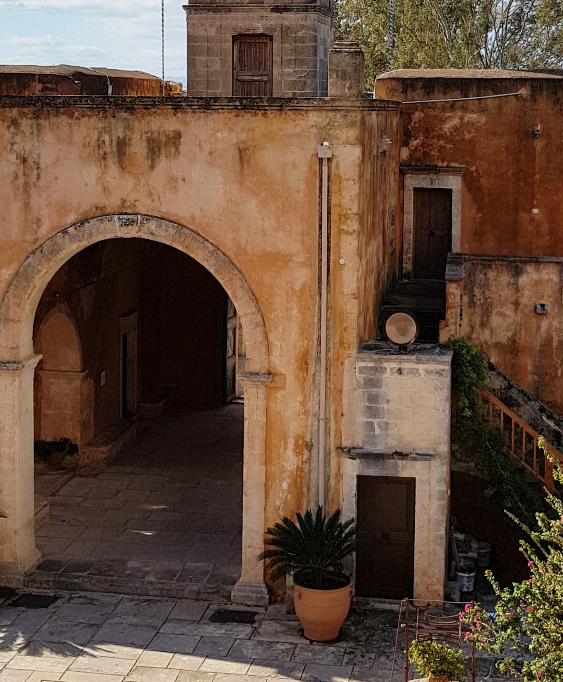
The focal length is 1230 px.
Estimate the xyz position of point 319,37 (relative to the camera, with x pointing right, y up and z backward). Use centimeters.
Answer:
(70, 564, -2256)

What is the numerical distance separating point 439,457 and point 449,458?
0.29 m

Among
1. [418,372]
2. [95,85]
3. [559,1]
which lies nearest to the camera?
[418,372]

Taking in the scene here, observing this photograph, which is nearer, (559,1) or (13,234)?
(13,234)

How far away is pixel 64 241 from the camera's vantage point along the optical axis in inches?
609

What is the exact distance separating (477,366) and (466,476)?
155 centimetres

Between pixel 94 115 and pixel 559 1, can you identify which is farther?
pixel 559 1

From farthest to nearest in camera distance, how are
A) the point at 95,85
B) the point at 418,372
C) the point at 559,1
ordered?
the point at 559,1
the point at 95,85
the point at 418,372

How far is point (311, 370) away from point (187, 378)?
36.0 ft

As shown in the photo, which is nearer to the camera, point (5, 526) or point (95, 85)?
point (5, 526)

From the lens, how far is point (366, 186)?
15.4 meters

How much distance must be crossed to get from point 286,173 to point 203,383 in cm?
1142

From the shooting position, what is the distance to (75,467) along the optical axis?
824 inches

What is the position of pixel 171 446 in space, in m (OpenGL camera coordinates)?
(-2.05, -1.96, -22.88)

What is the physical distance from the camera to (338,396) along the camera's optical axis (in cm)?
1503

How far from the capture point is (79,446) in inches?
825

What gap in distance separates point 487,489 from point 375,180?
454 centimetres

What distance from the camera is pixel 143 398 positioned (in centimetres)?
2524

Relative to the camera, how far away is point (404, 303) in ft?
62.8

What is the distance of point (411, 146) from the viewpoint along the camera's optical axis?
22857 millimetres

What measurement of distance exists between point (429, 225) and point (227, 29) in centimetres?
528

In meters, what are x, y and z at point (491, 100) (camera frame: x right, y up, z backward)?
(3.85, 4.42, -22.40)

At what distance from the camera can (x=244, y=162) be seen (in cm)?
1493
